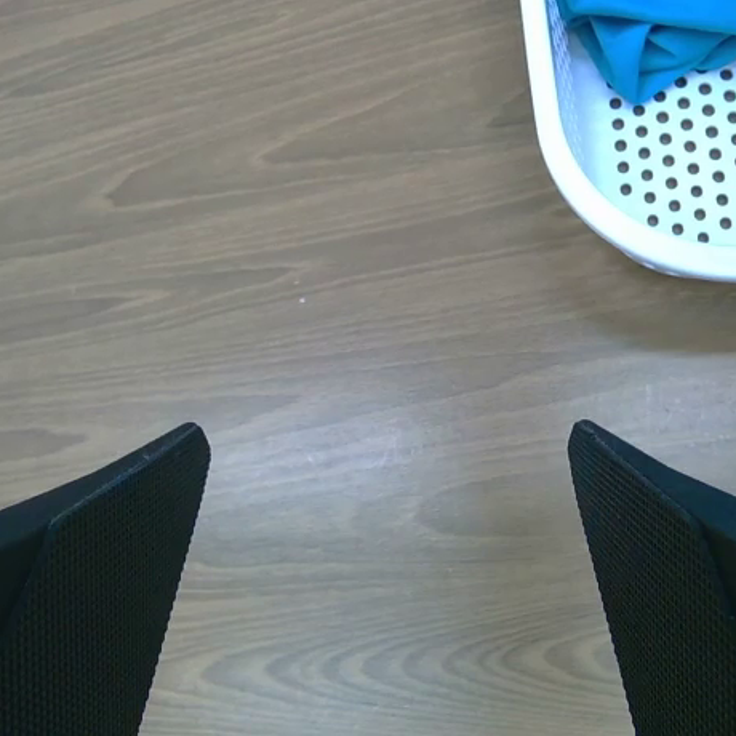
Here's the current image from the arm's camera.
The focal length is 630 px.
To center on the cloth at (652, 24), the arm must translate right.
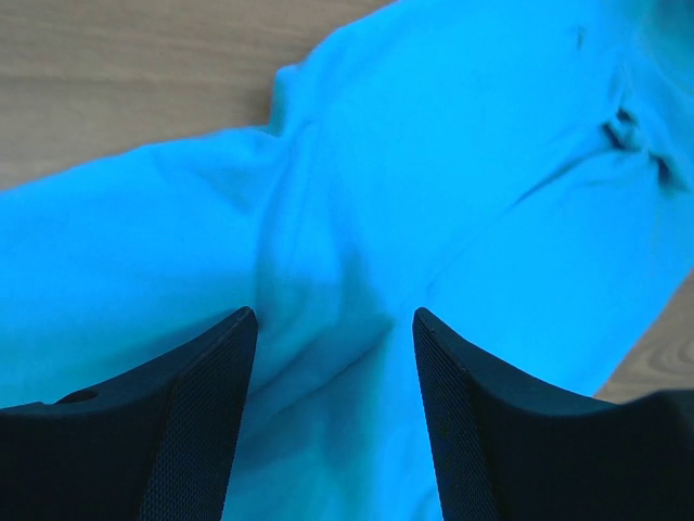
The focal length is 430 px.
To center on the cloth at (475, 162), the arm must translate right.
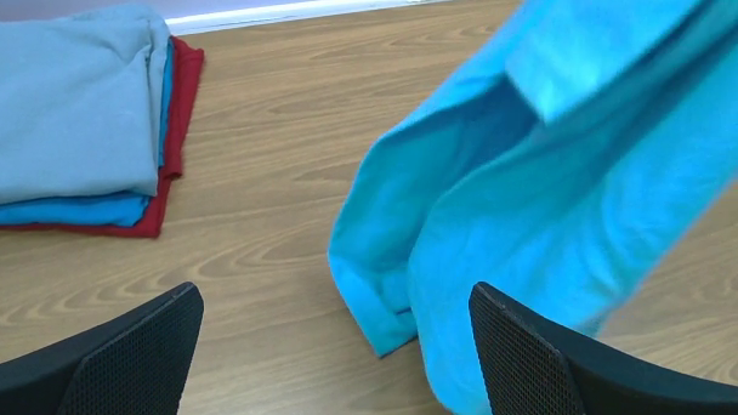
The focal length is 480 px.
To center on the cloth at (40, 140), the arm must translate left.
